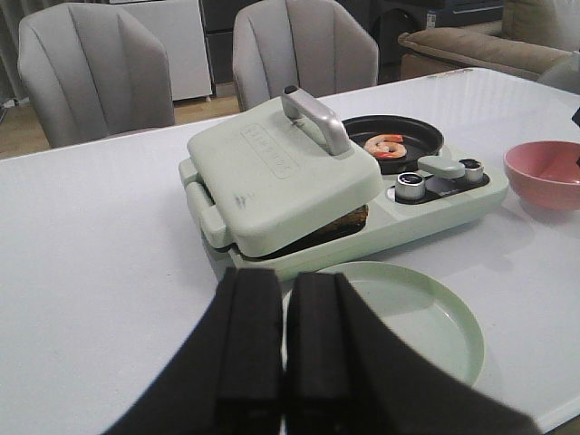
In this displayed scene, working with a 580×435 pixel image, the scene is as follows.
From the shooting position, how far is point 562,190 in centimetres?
50.9

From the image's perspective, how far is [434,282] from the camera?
44.8 cm

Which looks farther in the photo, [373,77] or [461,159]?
[373,77]

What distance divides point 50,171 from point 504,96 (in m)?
0.913

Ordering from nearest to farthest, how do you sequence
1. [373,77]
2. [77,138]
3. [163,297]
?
[163,297] → [373,77] → [77,138]

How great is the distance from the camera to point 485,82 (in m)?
1.059

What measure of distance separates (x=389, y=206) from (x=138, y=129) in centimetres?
146.2

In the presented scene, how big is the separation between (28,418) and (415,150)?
1.751 feet

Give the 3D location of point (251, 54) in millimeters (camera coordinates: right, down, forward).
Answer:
(-120, -436, 1364)

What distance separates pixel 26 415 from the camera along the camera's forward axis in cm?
37.3

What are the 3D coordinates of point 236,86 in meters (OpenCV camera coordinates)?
(-0.166, -0.335, 1.348)

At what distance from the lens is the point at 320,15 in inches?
56.84

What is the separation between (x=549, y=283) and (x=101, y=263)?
0.508 metres

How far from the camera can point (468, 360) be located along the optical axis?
383 millimetres

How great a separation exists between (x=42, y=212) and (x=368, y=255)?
480 millimetres

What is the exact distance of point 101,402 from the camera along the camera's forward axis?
38.0 centimetres

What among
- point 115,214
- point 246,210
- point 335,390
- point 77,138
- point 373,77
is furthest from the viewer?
point 77,138

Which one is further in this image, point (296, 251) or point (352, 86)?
point (352, 86)

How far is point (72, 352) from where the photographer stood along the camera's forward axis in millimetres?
429

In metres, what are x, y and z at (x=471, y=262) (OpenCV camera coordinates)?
(0.205, 0.074, 0.506)

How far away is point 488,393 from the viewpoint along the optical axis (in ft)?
1.196

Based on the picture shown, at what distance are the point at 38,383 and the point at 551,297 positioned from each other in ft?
1.626
